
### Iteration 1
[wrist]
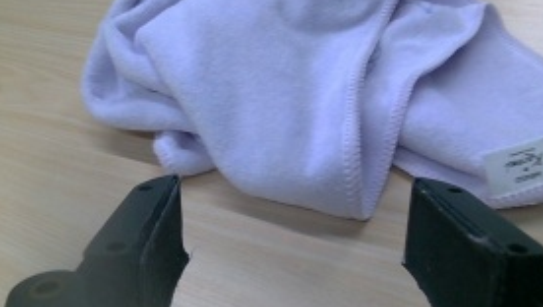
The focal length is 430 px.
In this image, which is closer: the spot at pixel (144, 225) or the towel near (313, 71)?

the spot at pixel (144, 225)


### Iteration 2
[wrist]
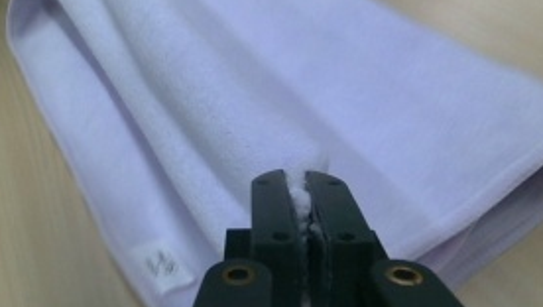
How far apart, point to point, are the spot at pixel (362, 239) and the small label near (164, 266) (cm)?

12.7cm

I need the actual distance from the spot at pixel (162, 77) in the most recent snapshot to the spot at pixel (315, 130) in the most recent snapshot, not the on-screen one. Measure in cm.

7.3cm

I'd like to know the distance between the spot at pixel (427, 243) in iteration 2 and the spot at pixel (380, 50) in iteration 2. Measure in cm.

12.0cm

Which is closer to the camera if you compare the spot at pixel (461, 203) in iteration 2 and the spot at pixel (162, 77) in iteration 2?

the spot at pixel (461, 203) in iteration 2

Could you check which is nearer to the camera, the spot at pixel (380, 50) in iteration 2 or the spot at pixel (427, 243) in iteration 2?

the spot at pixel (427, 243) in iteration 2

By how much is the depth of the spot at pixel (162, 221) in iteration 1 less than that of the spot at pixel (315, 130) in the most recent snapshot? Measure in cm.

11.4cm

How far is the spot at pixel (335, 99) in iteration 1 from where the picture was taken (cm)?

18.5cm

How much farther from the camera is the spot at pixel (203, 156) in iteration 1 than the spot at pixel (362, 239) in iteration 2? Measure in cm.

13.9cm

